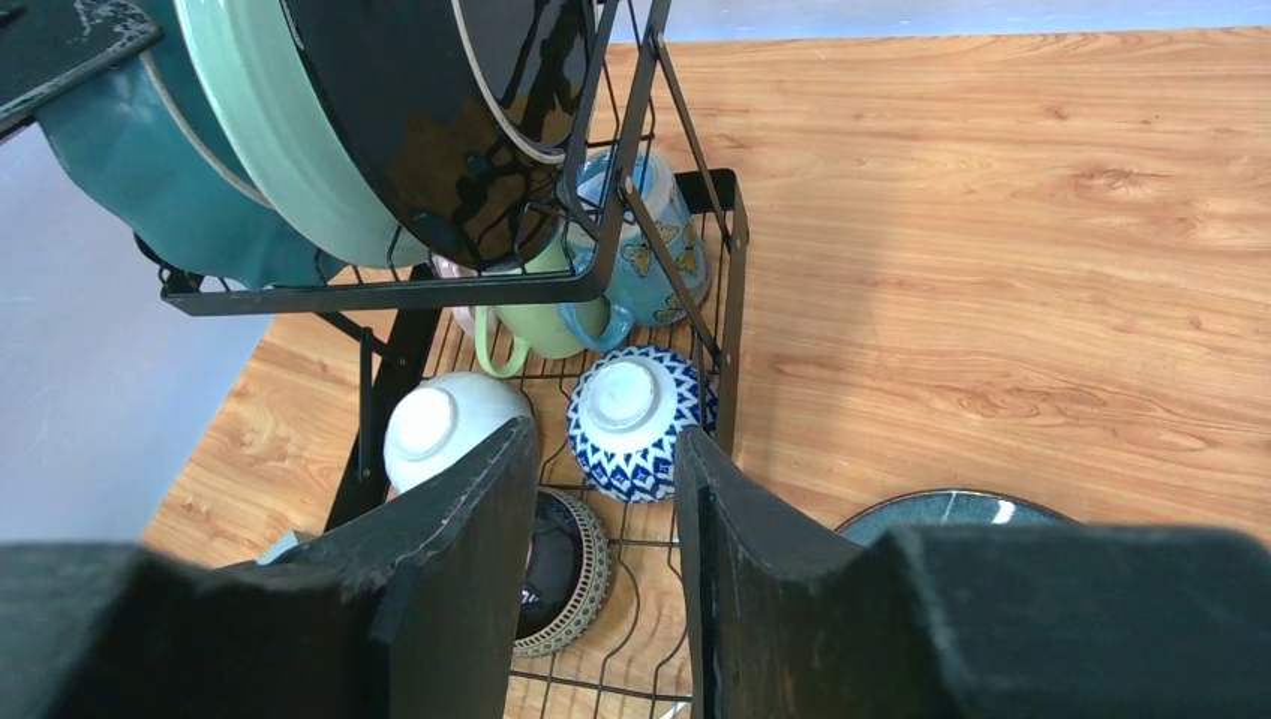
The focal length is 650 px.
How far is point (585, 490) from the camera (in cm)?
47.3
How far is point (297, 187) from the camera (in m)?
0.251
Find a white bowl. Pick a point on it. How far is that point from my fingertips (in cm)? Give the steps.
Where the fingertips would meet: at (603, 433), depth ~ 14.9 cm
White bowl: at (460, 405), depth ~ 46.1 cm
Ahead = object depth - fingertip depth = 46.1 - 14.9 = 31.2 cm
Right of the fingertips ~ -11.5 cm
Down from the fingertips ~ 1.8 cm
Total distance = sqrt(ahead**2 + right**2 + down**2) = sqrt(31.2**2 + (-11.5)**2 + 1.8**2) = 33.3 cm
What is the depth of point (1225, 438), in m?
0.369
